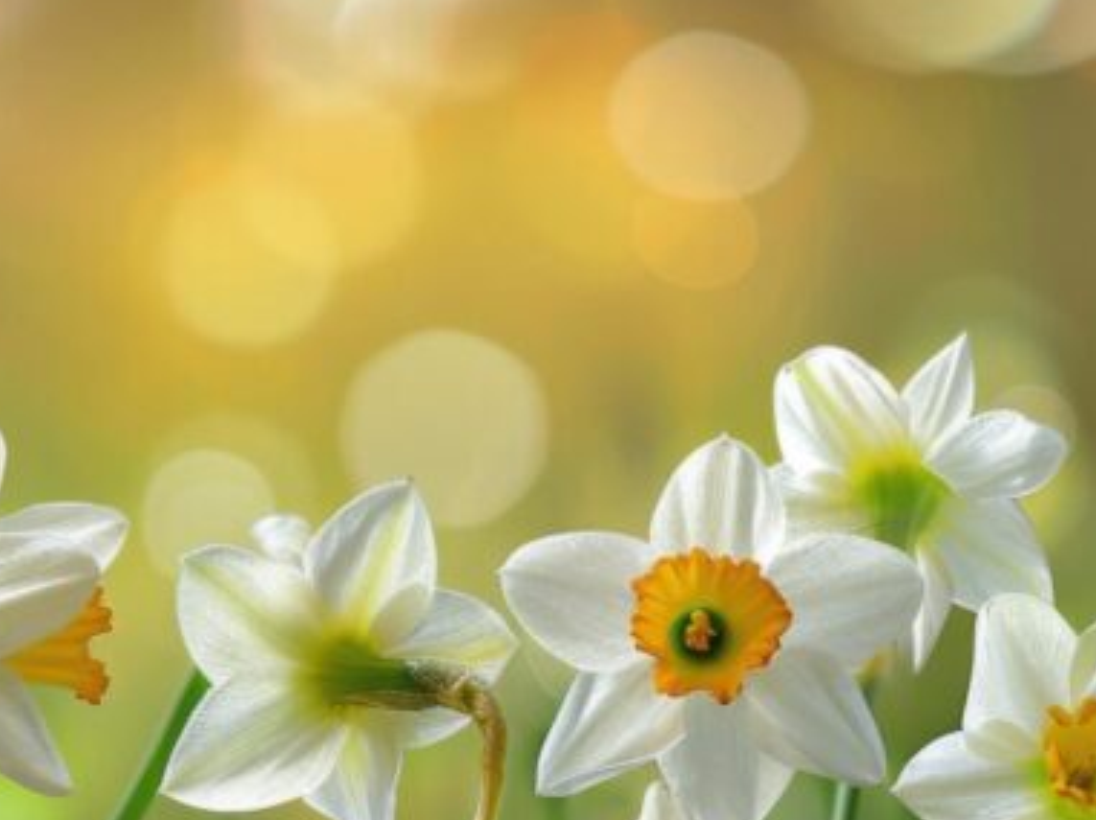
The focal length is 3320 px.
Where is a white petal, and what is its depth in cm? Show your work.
Location: (254, 746)
Edges: (165, 778), (335, 720)
Size in pixels = sqrt((335 - 165)^2 + (778 - 720)^2) = 180 px
Physical size: about 2.7 cm
Distance from the camera = focal length * physical size / size in pixels = 3320 * 2.7 / 180 = 49.8 cm
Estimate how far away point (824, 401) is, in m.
0.556
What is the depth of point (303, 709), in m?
0.508
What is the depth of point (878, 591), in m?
0.494
